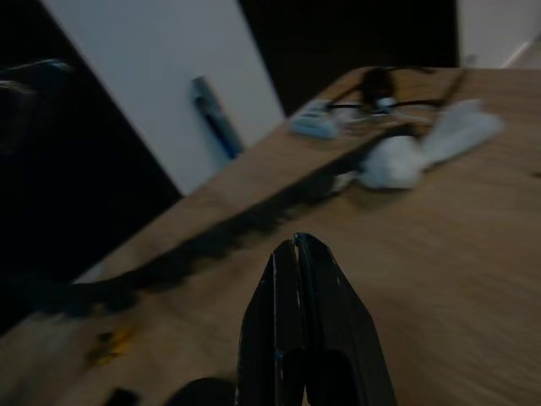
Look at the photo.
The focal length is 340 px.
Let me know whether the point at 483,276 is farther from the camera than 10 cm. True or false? true
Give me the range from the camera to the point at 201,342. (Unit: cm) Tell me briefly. 27.2 cm.
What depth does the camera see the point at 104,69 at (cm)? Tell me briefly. 67.3 cm, roughly.
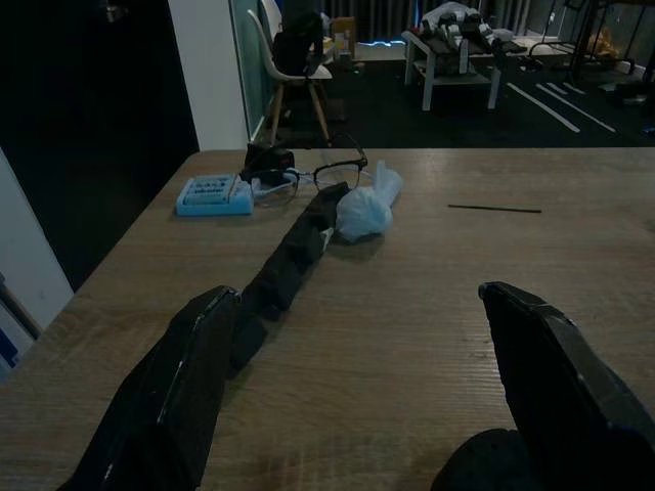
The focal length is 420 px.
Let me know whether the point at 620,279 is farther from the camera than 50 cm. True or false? false
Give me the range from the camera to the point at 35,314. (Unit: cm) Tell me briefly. 74.4 cm.
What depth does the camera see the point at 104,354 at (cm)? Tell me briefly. 30.9 cm, roughly.
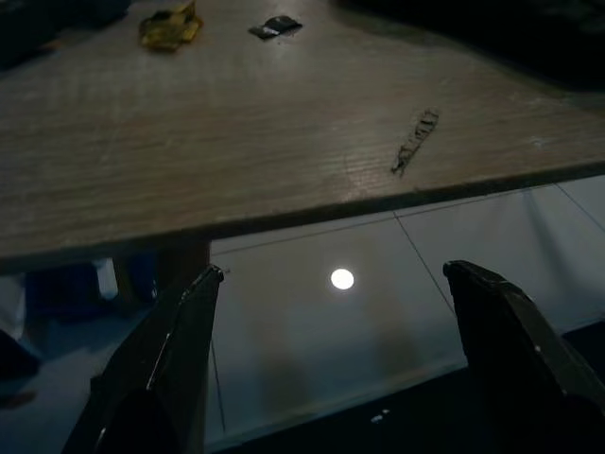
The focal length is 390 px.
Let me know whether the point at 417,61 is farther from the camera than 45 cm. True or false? false
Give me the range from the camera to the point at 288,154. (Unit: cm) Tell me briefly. 18.9 cm.
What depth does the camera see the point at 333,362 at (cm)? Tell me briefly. 87.9 cm, roughly.
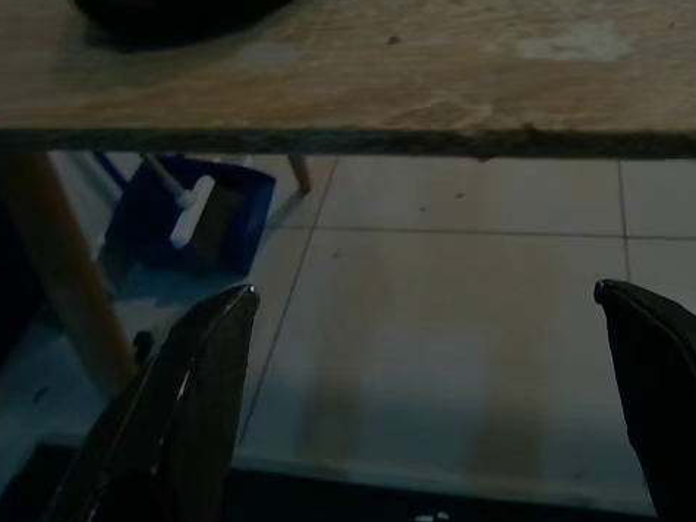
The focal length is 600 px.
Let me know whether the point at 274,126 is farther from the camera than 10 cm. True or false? true
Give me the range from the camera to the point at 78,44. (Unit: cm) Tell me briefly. 27.7 cm.
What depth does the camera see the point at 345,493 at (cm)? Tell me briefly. 88.2 cm, roughly.
